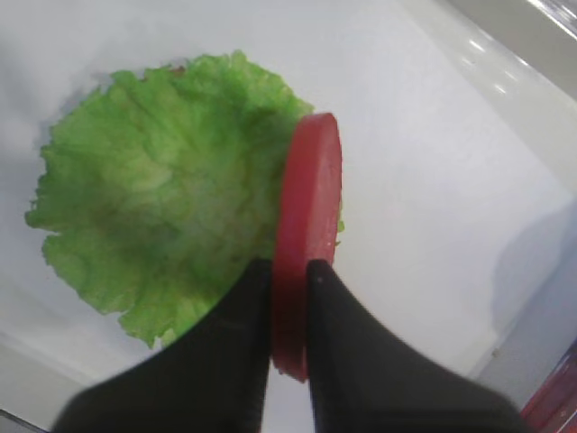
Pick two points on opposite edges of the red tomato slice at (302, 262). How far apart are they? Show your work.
Real size ≈ 7.3 cm
Endpoints: (289, 376), (321, 113)
Apparent size = √((321 - 289)² + (376 - 113)²) = 265 px
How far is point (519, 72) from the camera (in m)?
0.194
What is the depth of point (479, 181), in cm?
20.2
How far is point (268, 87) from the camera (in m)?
0.165
